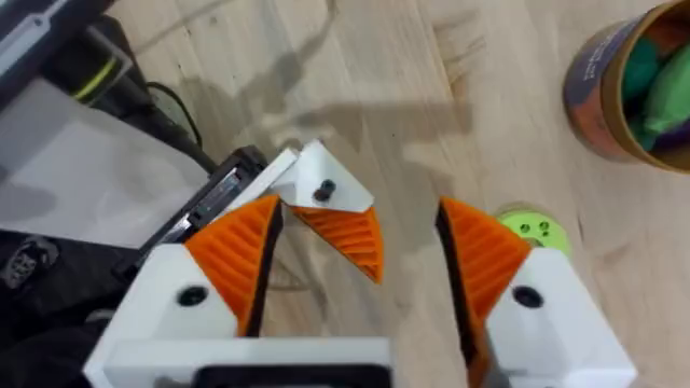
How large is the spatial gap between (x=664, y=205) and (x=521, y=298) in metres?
0.386

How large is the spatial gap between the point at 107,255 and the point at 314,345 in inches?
55.37

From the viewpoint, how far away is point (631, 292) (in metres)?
0.421

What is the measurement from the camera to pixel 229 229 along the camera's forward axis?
154mm

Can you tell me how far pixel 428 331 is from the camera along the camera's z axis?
1.430 ft

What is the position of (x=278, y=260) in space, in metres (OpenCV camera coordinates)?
(-0.076, 0.077, 0.421)

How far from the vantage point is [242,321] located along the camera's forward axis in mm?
114

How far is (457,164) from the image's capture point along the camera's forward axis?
1.307ft

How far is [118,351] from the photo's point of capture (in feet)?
0.320

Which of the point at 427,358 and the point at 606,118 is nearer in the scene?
the point at 606,118

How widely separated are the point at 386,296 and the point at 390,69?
238mm

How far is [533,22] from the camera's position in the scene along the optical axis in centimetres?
37.2

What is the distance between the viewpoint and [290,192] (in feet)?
0.760

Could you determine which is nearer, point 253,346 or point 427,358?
point 253,346

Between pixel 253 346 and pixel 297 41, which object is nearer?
pixel 253 346

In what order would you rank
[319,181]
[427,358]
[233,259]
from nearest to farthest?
[233,259] < [319,181] < [427,358]

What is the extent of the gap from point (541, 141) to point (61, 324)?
1543mm

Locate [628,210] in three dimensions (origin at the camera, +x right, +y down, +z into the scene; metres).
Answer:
(0.285, 0.023, 0.404)

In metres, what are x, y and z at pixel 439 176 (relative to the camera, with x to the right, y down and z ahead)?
(0.091, -0.012, 0.401)

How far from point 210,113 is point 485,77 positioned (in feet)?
0.889

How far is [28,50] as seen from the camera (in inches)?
3.93

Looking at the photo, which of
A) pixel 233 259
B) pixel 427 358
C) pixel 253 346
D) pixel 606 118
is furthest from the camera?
pixel 427 358

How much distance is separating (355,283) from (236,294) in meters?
0.313
